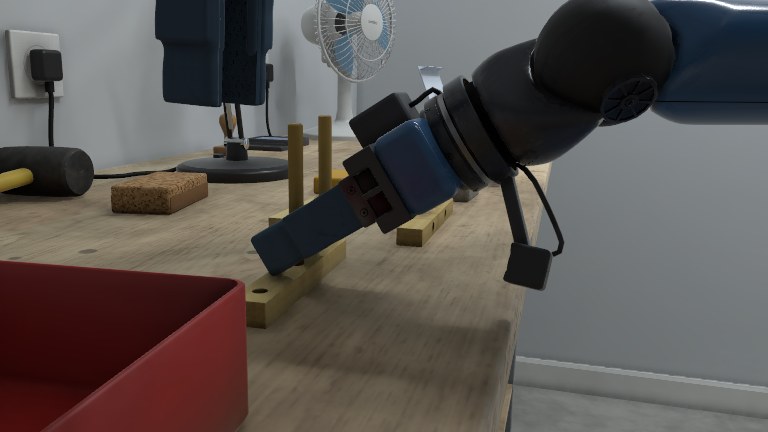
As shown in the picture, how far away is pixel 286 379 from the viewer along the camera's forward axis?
31.0cm

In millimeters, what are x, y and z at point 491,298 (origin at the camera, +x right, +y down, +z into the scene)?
(71, 54, 430)

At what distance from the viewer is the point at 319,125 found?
0.481 metres

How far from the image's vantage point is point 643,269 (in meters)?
2.029

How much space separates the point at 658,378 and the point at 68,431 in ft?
7.163

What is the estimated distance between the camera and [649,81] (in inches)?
13.30

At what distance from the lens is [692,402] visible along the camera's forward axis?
205.4cm

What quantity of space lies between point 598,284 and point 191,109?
141.1 centimetres

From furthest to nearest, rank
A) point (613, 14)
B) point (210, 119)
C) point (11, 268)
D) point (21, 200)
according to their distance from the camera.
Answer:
point (210, 119), point (21, 200), point (613, 14), point (11, 268)

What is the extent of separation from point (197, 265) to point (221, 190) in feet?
1.113

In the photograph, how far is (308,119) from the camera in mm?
1776

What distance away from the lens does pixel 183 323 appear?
271mm

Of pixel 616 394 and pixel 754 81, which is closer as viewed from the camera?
pixel 754 81

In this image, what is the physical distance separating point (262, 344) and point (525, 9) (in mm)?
1834

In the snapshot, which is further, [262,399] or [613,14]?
[613,14]

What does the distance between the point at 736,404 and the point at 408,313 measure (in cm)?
201.3

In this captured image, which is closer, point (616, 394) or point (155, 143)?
point (155, 143)

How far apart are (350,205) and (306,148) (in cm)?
95.8

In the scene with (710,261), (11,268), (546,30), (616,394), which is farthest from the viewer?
(616,394)

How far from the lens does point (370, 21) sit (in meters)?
1.465

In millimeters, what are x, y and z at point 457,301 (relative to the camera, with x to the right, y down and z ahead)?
(48, 55, 423)

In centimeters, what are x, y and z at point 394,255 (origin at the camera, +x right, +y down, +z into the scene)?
(0.9, 3.2, 53.1)

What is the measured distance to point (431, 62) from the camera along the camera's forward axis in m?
2.080
